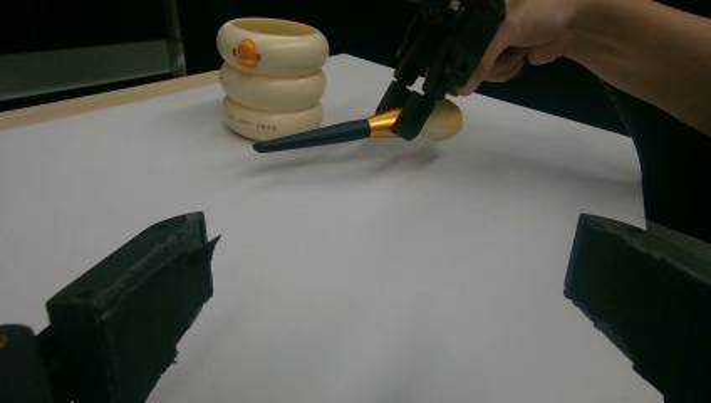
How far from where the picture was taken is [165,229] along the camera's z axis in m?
0.07

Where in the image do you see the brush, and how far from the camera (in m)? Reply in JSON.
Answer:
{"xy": [336, 133], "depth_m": 0.305}

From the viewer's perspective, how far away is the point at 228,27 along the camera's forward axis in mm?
321

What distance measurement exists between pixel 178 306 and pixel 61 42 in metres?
1.70

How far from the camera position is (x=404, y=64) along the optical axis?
1.067ft

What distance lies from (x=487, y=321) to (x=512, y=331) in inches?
0.58

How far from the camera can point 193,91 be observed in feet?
1.45

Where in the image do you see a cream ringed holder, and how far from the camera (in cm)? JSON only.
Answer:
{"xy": [272, 78], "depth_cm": 32.2}

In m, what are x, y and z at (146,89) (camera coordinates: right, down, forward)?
(-0.247, -0.132, 0.430)

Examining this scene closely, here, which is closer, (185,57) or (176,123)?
(176,123)

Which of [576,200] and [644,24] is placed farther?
[576,200]

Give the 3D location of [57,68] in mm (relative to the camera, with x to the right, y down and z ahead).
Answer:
(-1081, -485, 1315)

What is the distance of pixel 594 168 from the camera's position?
418 mm

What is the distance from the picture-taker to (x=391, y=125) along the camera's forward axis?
31.7cm

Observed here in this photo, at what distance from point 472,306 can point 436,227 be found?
76 millimetres

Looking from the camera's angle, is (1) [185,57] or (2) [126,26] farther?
(1) [185,57]

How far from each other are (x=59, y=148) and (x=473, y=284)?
0.35 m

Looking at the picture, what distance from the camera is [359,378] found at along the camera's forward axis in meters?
0.17

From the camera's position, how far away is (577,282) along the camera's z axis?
0.276ft
